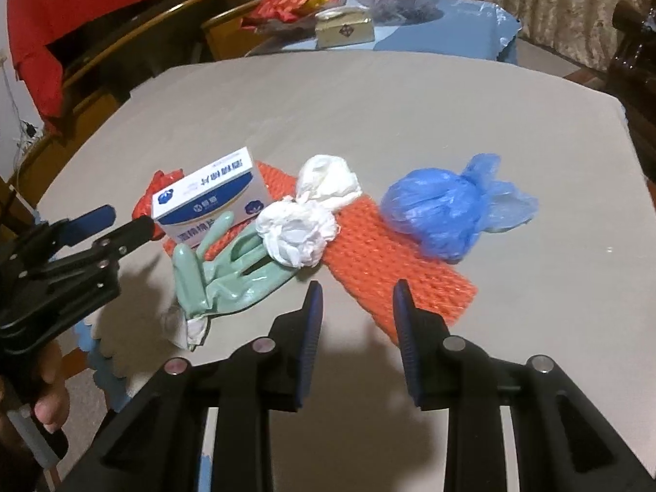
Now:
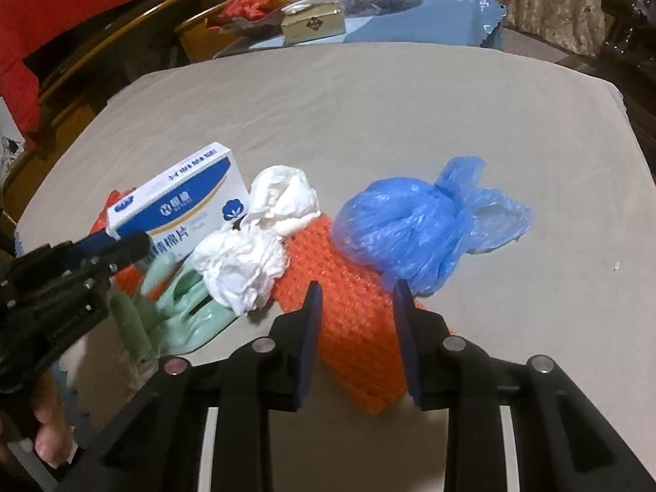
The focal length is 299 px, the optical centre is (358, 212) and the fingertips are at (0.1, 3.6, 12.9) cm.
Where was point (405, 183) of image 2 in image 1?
[438, 173]
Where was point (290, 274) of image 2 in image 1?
[339, 241]
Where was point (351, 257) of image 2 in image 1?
[395, 228]
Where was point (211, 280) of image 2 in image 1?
[271, 239]
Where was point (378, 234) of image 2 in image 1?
[420, 210]
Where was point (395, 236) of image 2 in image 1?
[433, 211]
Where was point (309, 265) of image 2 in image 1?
[356, 235]
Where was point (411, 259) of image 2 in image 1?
[445, 228]
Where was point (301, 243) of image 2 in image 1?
[347, 217]
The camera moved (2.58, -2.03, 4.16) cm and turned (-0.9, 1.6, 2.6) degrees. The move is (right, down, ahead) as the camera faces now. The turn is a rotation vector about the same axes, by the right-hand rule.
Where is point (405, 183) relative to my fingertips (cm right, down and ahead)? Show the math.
In image 1: (438, 173)
Lens distortion: too large to triangulate
Depth by eye ≈ 19.6 cm
Right of the camera = (x - centre x) · depth / focal length = (405 - 358) · 19.6 / 299 = 3.1 cm
Down from the camera = (y - centre y) · depth / focal length = (183 - 212) · 19.6 / 299 = -1.9 cm
Offset = (right, down, depth) - fingertips = (3.1, -1.9, 19.6) - (0.1, 3.6, 12.9) = (3.0, -5.5, 6.7) cm
Between the fingers? no
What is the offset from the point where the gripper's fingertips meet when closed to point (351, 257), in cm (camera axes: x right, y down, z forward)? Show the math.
In image 1: (395, 228)
Lens distortion: small
Without the rotation = (395, 228) rotated by (0.9, -1.6, -2.6) degrees = (387, 222)
Shift in x = 387 - 351 = 36 px
Pixels from centre = 387 - 358 = 29 px
Depth = (focal length · move right - pixels from centre · move ahead) / shift = (299 · 2.58 - 29 · 4.16) / 36 = (771.42 - 120.64) / 36 = 650.78 / 36 = 18.1 cm
Right of the camera = (x - centre x) · depth / focal length = (351 - 358) · 18.1 / 299 = -0.4 cm
Down from the camera = (y - centre y) · depth / focal length = (257 - 212) · 18.1 / 299 = 2.7 cm
Offset = (right, down, depth) - fingertips = (-0.4, 2.7, 18.1) - (0.1, 3.6, 12.9) = (-0.5, -0.9, 5.2) cm
Between the fingers? no
